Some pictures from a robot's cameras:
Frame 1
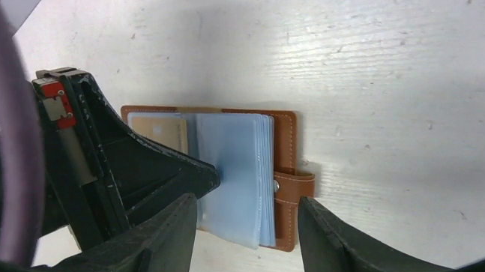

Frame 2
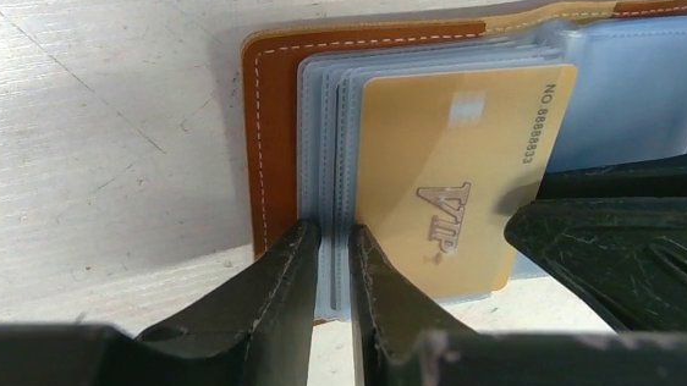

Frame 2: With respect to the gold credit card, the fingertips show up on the left side of the frame.
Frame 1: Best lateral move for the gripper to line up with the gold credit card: left.
